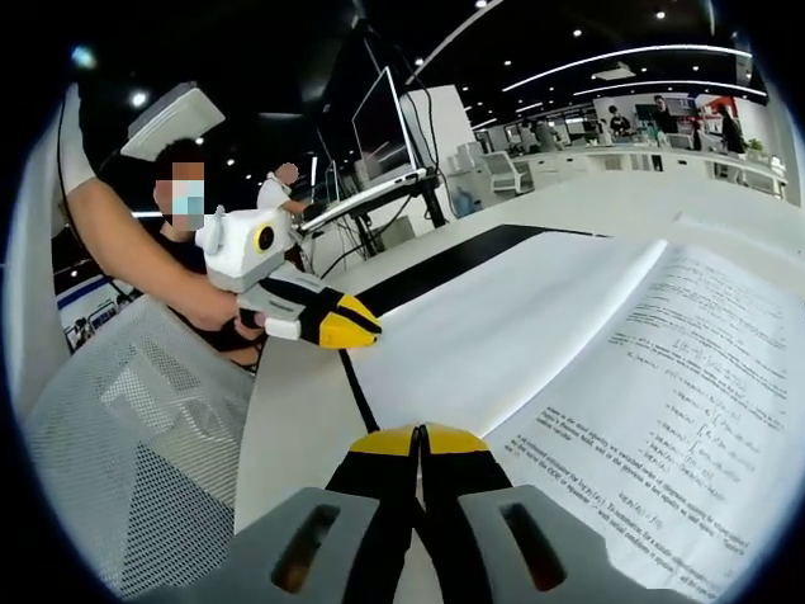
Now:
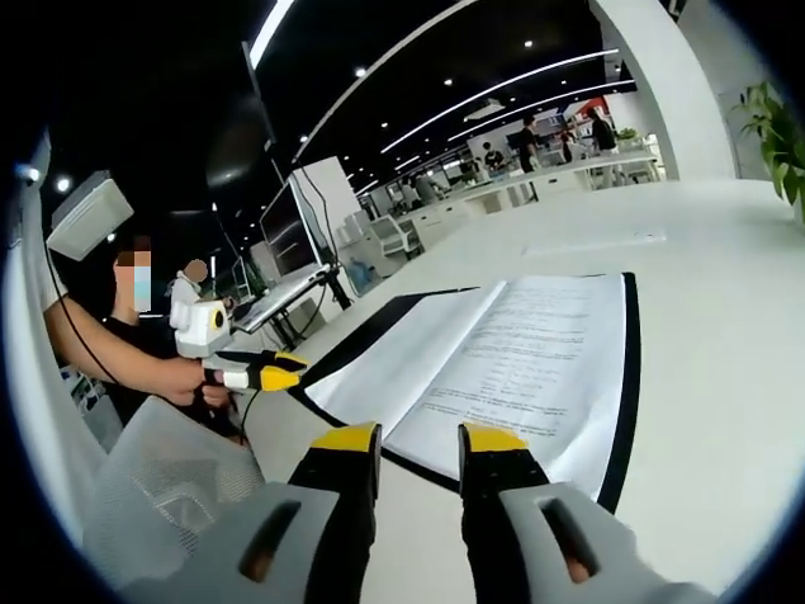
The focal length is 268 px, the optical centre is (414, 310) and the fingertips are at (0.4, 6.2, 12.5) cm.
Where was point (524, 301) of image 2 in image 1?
[704, 283]
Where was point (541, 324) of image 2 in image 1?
[737, 336]
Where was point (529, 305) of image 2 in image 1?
[713, 293]
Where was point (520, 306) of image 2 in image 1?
[701, 290]
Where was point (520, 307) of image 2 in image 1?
[702, 292]
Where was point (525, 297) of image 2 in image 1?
[704, 277]
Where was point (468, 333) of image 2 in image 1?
[621, 305]
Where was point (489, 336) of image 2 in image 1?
[663, 328]
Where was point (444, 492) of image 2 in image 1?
out of view
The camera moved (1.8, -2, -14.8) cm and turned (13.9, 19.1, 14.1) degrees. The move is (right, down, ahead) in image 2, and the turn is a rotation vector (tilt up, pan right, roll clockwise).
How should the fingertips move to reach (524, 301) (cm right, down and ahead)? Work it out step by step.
Match in image 1: (704, 283)
Lens distortion: too large to triangulate
Depth by eye ≈ 31.9 cm
Right of the camera ≈ 13.8 cm
Down from the camera ≈ -1.1 cm
Offset = (right, down, depth) − fingertips = (13.8, -1.1, 31.9) − (0.4, 6.2, 12.5) = (13.4, -7.3, 19.4) cm
Between the fingers? no
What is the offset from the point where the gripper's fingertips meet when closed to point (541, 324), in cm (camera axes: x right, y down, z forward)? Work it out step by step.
Match in image 1: (737, 336)
Lens distortion: too large to triangulate
Depth by eye ≈ 26.7 cm
Right of the camera ≈ 13.7 cm
Down from the camera ≈ 1.5 cm
Offset = (right, down, depth) − fingertips = (13.7, 1.5, 26.7) − (0.4, 6.2, 12.5) = (13.3, -4.7, 14.2) cm
Between the fingers? no
